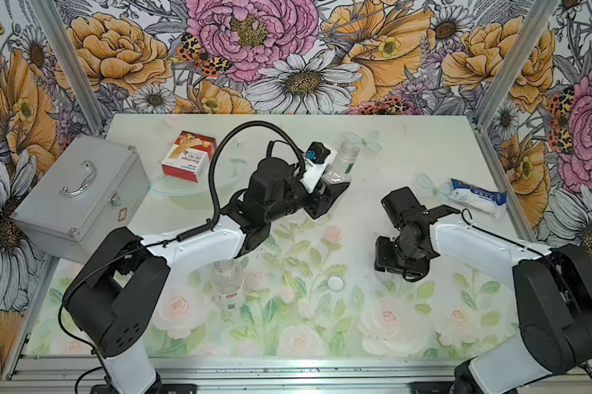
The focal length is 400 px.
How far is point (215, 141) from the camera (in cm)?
114.7
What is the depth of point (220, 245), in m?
0.602
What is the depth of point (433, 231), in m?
0.651
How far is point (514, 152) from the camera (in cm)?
112.9
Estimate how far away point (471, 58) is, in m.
1.114
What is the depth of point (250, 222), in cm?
67.2
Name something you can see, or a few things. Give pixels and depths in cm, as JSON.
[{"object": "blue white bandage packet", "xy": [492, 202], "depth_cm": 101.6}]
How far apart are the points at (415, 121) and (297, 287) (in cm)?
66.7
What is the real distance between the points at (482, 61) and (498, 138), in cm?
24.4
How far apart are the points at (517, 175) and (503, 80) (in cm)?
27.1
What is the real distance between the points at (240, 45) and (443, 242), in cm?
71.2
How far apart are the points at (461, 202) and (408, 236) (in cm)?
40.0
